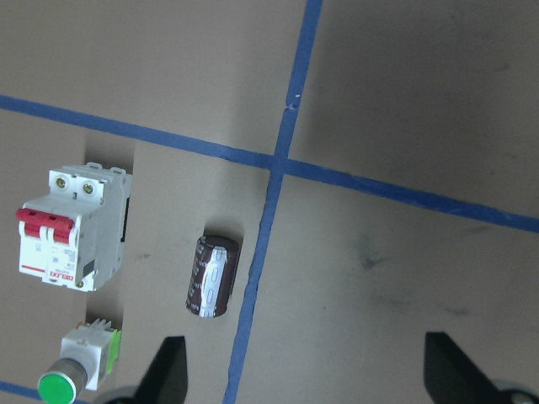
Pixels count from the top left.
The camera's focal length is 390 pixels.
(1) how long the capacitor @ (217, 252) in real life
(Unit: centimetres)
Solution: Around 5.6 centimetres long.
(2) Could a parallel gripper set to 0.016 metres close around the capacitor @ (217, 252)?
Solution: No
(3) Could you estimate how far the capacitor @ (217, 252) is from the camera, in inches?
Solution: Somewhere near 10.3 inches.
